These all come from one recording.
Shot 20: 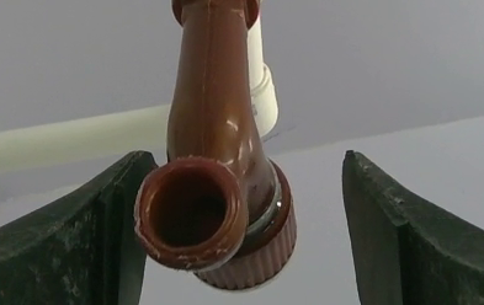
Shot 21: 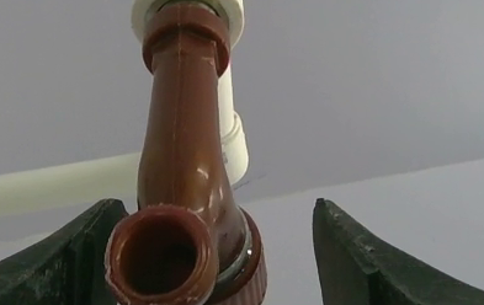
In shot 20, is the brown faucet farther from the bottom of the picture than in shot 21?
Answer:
yes
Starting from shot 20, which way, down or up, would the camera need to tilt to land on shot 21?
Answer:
up
